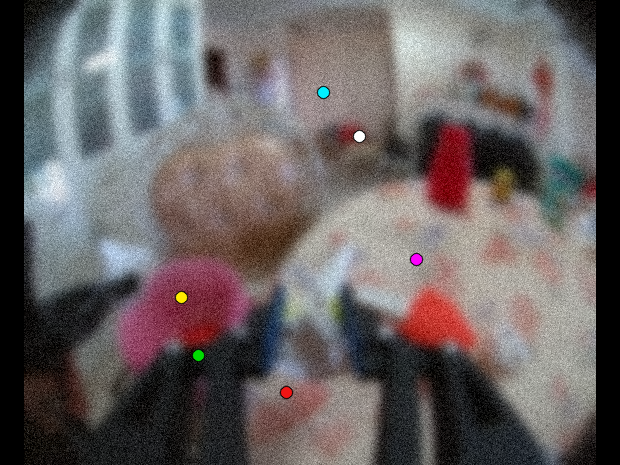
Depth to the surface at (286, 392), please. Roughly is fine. Roughly 21 centimeters
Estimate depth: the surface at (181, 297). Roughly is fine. Roughly 39 centimeters
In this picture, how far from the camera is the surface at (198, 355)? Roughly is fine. Roughly 7 centimeters
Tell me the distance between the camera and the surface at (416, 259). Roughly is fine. Roughly 39 centimeters
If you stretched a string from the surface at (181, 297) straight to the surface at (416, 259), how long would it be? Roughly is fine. Roughly 48 centimeters
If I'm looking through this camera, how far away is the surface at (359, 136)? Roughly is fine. Roughly 352 centimeters
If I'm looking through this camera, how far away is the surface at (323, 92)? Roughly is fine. Roughly 338 centimeters
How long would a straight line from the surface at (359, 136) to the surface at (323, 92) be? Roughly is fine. Roughly 105 centimeters
